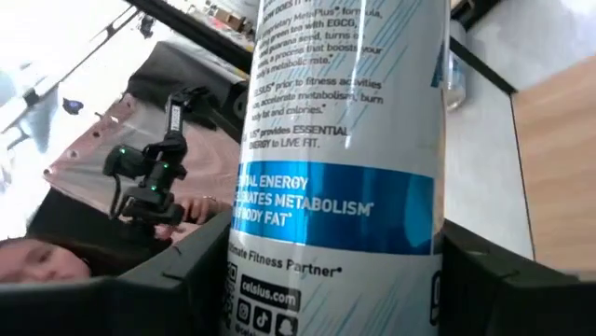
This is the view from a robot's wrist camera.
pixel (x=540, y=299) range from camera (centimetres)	5
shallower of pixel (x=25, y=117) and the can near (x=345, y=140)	can near (x=345, y=140)
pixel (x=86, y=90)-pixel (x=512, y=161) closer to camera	pixel (x=512, y=161)
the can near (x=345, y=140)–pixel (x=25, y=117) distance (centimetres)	318
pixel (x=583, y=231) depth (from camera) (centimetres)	23
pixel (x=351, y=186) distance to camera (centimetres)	6
